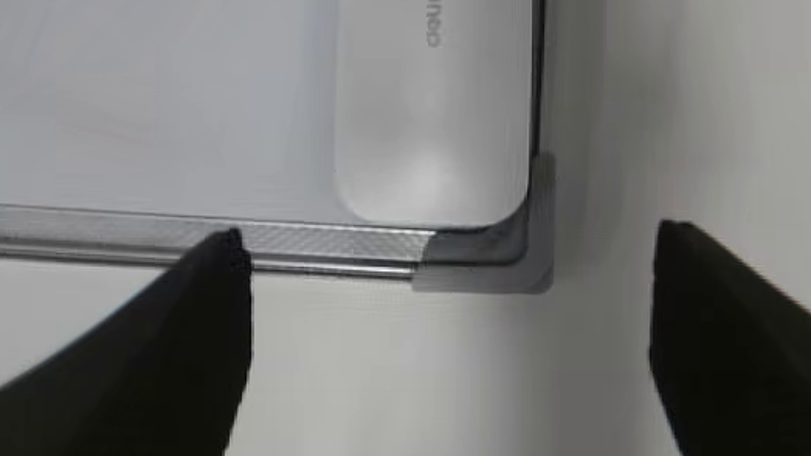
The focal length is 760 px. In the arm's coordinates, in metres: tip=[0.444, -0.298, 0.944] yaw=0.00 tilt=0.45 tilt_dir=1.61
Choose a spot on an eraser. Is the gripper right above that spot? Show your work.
Eraser: at (434, 14)
Going straight down, the gripper lands at: (449, 210)
Error right in the picture ~ -0.004 m
Error up in the picture ~ 0.061 m
Picture right, in the arm's axes = (cos(yaw), sin(yaw)) = (cos(0.00), sin(0.00)) = (1.000, 0.000)
Picture up, in the arm's axes = (-sin(yaw), cos(yaw)) = (0.000, 1.000)
Move = error right * picture right + error up * picture up = -0.004 * (1.000, 0.000) + 0.061 * (0.000, 1.000) = (-0.004, 0.061) m
Target = tip + move = (0.444, -0.298) + (-0.004, 0.061) = (0.440, -0.237) m
Length of the move = sqrt((-0.004)**2 + 0.061**2) = 0.061 m
Lined up (within 0.02 m)? 0.061 >= 0.02, so no
